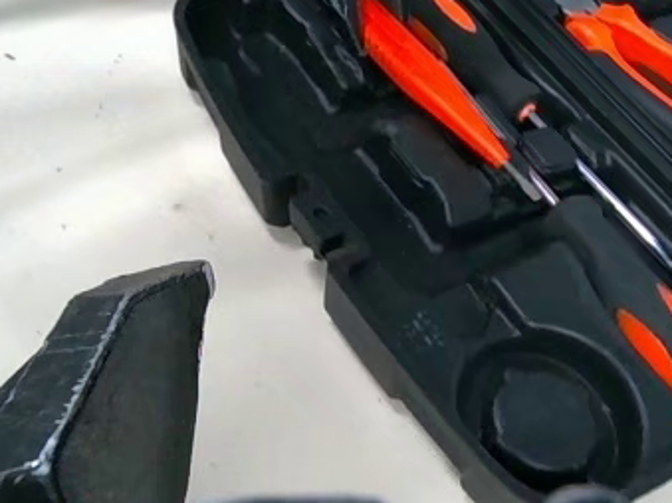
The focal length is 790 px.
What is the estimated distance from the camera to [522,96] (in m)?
0.297

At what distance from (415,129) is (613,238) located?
80 millimetres

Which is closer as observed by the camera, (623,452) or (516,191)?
(623,452)

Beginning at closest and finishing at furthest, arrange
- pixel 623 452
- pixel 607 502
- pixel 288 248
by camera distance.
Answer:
pixel 607 502 → pixel 623 452 → pixel 288 248

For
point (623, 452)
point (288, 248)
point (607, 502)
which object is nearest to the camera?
point (607, 502)

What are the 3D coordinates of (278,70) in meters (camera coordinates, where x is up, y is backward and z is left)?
(0.068, -0.297, 0.021)

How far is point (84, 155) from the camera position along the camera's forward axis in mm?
279

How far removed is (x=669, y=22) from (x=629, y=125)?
0.281ft

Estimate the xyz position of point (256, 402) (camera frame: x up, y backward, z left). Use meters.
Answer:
(-0.045, -0.233, 0.023)

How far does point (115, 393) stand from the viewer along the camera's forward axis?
0.070 m

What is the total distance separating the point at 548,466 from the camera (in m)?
0.215

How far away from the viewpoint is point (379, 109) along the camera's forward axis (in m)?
0.292

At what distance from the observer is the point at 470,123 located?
277 millimetres

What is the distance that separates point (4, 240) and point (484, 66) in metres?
0.185

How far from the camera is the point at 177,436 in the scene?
0.281ft

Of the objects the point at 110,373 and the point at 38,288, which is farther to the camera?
the point at 38,288

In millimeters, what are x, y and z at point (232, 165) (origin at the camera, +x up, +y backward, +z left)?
(30, -281, 36)

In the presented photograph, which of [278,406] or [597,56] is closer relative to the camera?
[278,406]

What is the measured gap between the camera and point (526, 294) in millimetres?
246

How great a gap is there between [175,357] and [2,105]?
0.231m

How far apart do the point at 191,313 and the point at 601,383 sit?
17.1 centimetres

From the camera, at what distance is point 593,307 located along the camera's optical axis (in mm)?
248

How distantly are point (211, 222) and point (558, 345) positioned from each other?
12.2cm
